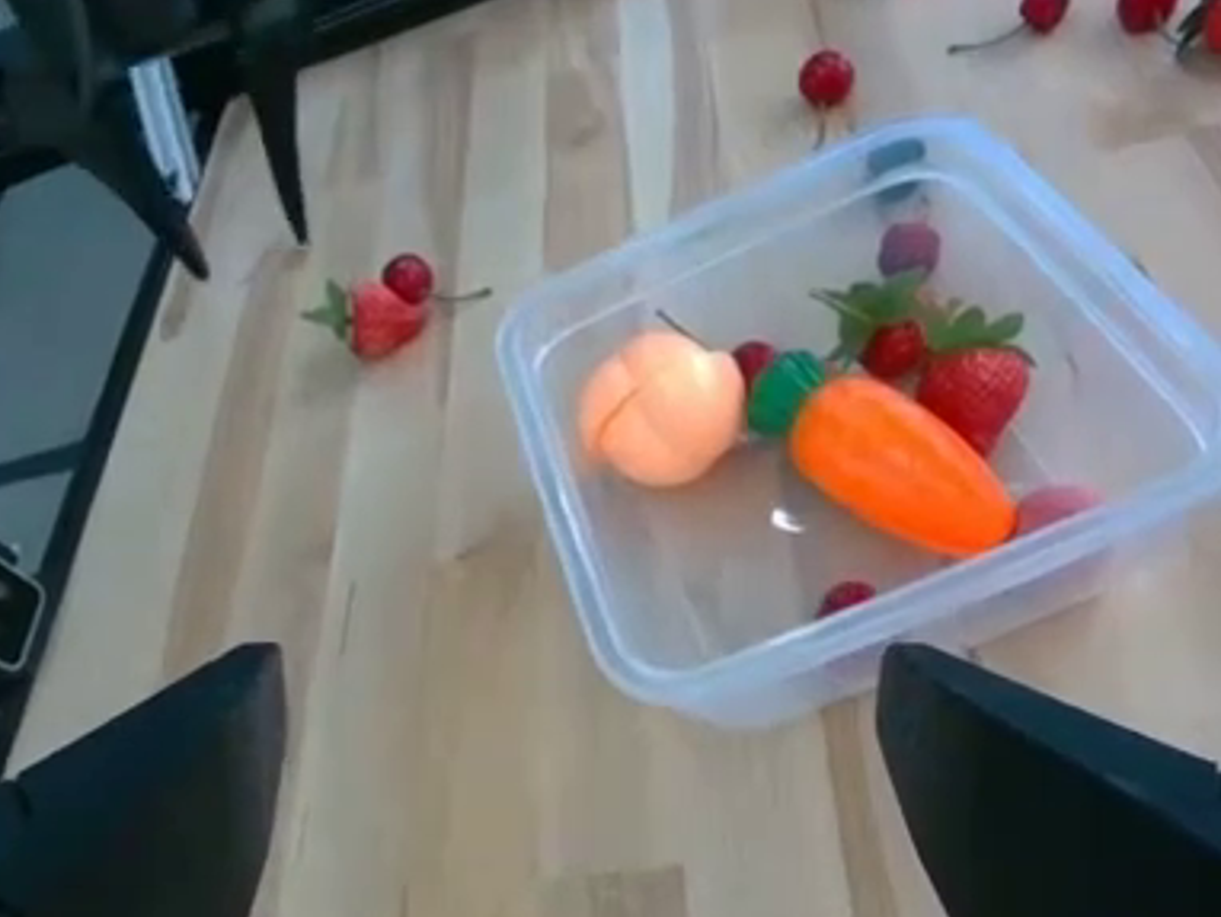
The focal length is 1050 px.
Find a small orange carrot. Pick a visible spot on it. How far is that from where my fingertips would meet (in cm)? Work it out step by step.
Where the fingertips would meet: pixel (613, 691), depth: about 10.9 cm
Small orange carrot: pixel (899, 468), depth: about 29.9 cm
Forward = object depth - fingertip depth = 29.9 - 10.9 = 19.0 cm
Right of the fingertips: about 10.1 cm
Down from the fingertips: about -3.2 cm
Total distance = sqrt(forward^2 + right^2 + down^2) = sqrt(19.0^2 + 10.1^2 + (-3.2)^2) = 21.8 cm
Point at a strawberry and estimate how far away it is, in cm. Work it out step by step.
Location: (966, 372)
Opposite edges: (927, 367), (1027, 390)
Apparent span = sqrt((1027 - 927)^2 + (390 - 367)^2) = 103 px
Real span: about 2.9 cm
Distance = focal length * real span / apparent span = 1050 * 2.9 / 103 = 29.6 cm
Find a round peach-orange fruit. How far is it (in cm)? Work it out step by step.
Location: (663, 407)
Opposite edges: (576, 407), (743, 407)
Apparent span = 743 - 576 = 167 px
Real span: about 5.5 cm
Distance = focal length * real span / apparent span = 1050 * 5.5 / 167 = 34.6 cm
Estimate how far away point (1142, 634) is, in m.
0.282
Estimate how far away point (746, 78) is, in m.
0.498
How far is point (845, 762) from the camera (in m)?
0.293
